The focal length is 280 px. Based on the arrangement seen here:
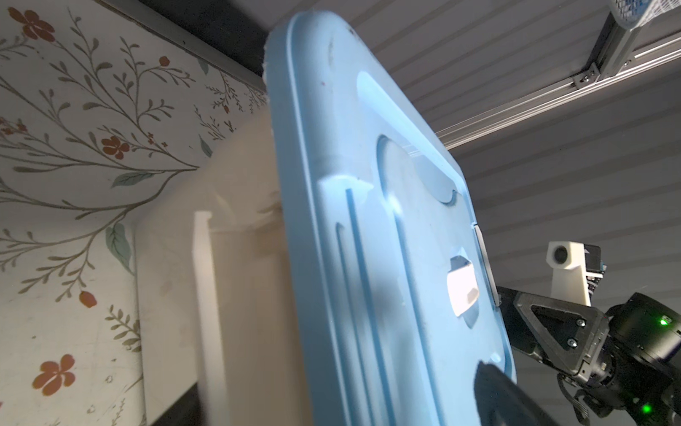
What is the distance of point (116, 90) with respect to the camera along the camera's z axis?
0.707ft

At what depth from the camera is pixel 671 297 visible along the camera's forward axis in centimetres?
46.9

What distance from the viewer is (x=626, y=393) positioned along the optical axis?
276 millimetres

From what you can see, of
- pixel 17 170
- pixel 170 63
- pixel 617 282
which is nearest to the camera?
pixel 17 170

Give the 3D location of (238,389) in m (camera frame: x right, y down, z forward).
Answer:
(-0.027, 0.045, 0.077)

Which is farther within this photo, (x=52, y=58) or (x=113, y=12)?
(x=113, y=12)

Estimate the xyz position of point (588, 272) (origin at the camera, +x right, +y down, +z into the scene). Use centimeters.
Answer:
(29.2, 6.6, 31.9)

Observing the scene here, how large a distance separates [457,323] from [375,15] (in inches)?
12.96

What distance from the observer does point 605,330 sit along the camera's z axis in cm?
26.5

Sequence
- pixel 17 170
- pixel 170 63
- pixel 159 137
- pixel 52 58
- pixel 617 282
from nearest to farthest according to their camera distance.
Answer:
pixel 17 170
pixel 52 58
pixel 159 137
pixel 170 63
pixel 617 282

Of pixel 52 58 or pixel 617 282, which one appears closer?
pixel 52 58

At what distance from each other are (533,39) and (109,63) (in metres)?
0.526

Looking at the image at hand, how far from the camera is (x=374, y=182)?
0.098 meters

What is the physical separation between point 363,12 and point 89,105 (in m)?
0.275

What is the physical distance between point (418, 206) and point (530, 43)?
459 millimetres

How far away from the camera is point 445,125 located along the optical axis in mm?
657

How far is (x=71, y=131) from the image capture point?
0.187 m

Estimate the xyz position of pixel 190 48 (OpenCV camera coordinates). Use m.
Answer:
(-0.150, -0.154, 0.295)

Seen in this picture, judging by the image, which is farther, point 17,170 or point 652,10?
point 652,10

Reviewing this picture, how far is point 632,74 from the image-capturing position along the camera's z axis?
0.516 m

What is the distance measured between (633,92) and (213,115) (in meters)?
0.731

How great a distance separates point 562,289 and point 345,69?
1.237 feet

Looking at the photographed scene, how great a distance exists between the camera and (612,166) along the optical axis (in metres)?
0.527
